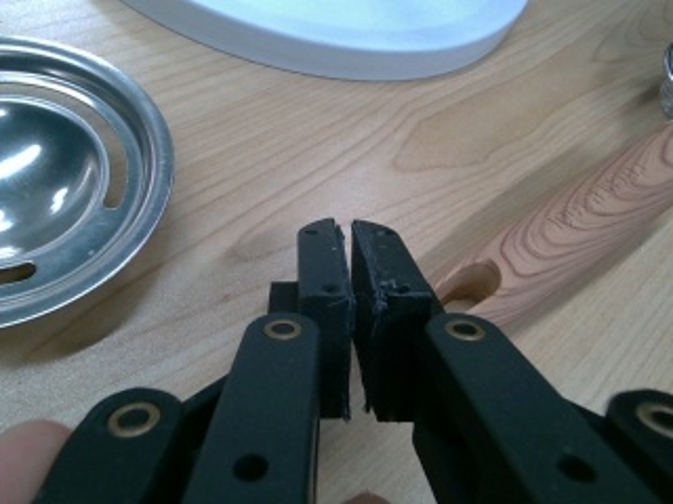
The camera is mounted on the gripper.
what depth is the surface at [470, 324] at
72mm or so.
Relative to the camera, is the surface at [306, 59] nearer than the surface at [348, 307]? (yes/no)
No.
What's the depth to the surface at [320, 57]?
It's about 141mm away.
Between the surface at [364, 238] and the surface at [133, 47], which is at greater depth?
The surface at [133, 47] lies farther out.
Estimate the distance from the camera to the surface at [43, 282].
Maybe 81mm.
